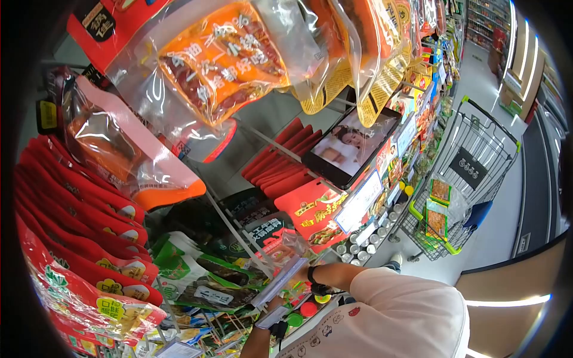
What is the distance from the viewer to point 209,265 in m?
0.302

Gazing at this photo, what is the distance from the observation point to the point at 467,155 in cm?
67.4

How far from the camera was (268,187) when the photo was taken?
29.5 cm

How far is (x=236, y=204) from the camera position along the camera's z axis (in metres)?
0.317

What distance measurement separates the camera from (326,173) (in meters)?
0.221

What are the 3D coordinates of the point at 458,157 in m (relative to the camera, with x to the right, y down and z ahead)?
(0.975, -0.123, 0.751)

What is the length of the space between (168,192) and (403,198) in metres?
1.306

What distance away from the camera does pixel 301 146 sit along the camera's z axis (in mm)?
312

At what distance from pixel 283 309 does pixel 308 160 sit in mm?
330

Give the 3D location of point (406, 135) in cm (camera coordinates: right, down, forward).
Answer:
(17.6, -6.7, 24.3)

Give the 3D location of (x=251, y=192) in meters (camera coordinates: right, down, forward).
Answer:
(-0.073, 0.026, 0.322)

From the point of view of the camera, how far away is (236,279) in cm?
35.6

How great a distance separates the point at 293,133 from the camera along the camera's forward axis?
336mm

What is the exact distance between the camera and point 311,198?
0.290 m
